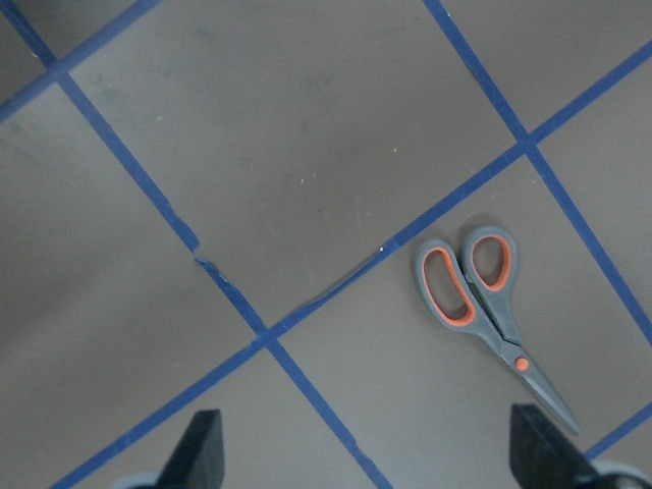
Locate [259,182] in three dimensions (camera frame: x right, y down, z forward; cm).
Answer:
(-4.9, -4.6, 34.0)

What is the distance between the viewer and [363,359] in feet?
1.18

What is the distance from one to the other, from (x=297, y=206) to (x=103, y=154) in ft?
0.46

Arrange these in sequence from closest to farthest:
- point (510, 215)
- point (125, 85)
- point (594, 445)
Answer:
1. point (125, 85)
2. point (510, 215)
3. point (594, 445)

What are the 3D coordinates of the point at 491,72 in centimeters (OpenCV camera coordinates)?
(11.9, -12.6, 34.2)

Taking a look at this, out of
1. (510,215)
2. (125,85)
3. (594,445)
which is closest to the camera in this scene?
(125,85)

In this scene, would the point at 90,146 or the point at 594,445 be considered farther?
the point at 594,445

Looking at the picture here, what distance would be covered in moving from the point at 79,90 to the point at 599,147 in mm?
377

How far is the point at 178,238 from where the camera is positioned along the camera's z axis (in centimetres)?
34.0

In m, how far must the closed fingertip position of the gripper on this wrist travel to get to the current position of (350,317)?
0.19

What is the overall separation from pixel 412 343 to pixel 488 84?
20.0cm

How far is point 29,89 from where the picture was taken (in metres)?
0.32

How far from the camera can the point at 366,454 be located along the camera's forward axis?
36.7 centimetres

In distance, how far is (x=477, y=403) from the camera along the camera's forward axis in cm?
36.8

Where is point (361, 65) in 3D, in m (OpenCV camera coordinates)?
(0.024, -0.128, 0.336)

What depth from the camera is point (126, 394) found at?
1.146ft

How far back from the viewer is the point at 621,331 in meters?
0.37

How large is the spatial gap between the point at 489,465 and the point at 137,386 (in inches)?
10.99

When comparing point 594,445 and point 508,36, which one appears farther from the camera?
point 594,445

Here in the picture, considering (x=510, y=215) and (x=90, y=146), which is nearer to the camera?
(x=90, y=146)

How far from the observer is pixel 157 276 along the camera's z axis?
0.34m

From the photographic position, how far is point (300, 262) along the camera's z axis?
34.8 centimetres

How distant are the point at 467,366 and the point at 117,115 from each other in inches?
12.41

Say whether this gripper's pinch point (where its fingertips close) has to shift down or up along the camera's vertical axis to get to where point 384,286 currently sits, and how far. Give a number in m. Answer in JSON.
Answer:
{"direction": "up", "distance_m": 0.028}

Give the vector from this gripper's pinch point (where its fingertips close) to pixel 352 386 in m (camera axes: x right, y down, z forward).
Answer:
(0.007, 0.049, 0.200)

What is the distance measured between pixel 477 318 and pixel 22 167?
0.34 meters

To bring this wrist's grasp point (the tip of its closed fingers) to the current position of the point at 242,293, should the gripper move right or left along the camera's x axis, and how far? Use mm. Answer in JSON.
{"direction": "left", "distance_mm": 74}
